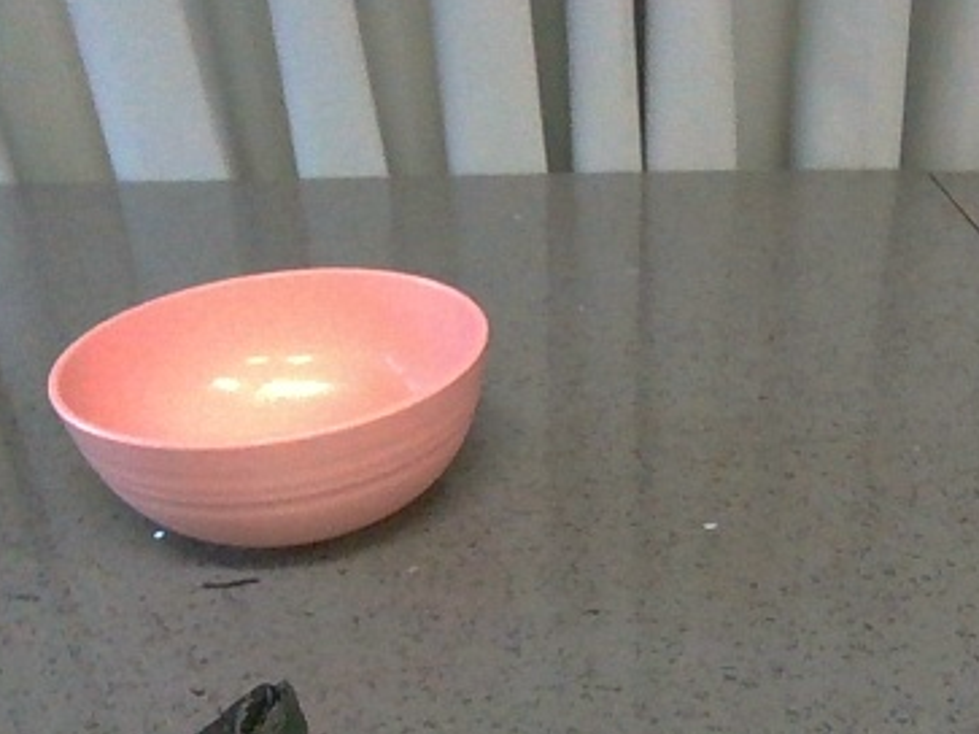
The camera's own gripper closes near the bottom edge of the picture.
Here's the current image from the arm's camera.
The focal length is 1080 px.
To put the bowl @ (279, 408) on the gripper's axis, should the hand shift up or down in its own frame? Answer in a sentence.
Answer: Go down.
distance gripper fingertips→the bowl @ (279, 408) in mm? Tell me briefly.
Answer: Around 333 mm, I'd say.
